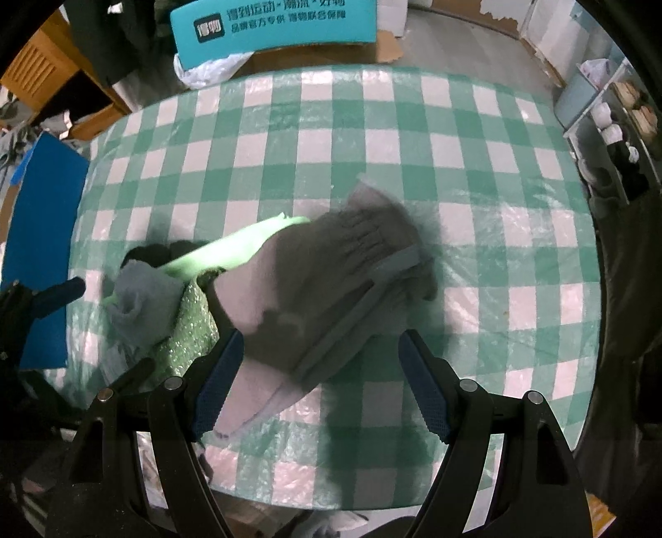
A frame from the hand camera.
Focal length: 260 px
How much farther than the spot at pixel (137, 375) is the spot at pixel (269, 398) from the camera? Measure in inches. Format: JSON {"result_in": 1.5}
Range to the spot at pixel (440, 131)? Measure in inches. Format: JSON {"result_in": 7.6}
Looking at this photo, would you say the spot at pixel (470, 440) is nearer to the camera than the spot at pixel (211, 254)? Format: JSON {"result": true}
